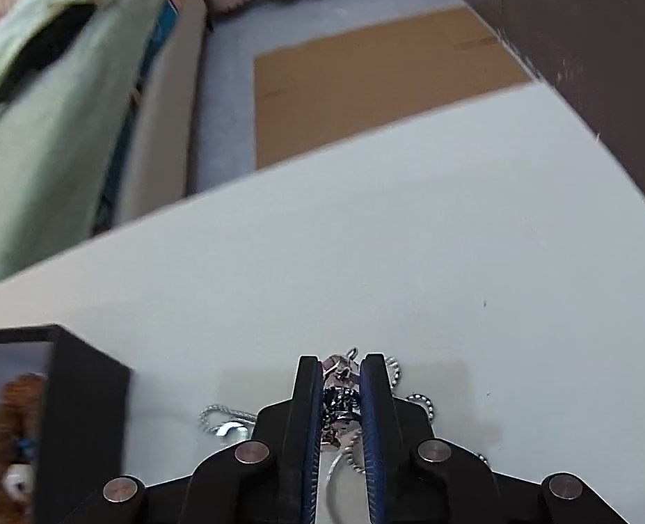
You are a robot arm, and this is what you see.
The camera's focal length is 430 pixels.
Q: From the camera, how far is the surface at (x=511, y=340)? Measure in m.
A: The camera is 0.17 metres from the surface at (x=511, y=340).
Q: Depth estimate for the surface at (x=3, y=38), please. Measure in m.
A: Depth: 0.52 metres.
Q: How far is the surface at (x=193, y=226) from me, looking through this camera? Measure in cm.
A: It's 25 centimetres away.
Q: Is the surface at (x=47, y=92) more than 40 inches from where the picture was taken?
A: no
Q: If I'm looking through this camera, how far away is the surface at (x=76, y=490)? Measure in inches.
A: That's 6 inches.
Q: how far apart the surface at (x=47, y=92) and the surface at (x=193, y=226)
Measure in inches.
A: That's roughly 18 inches.
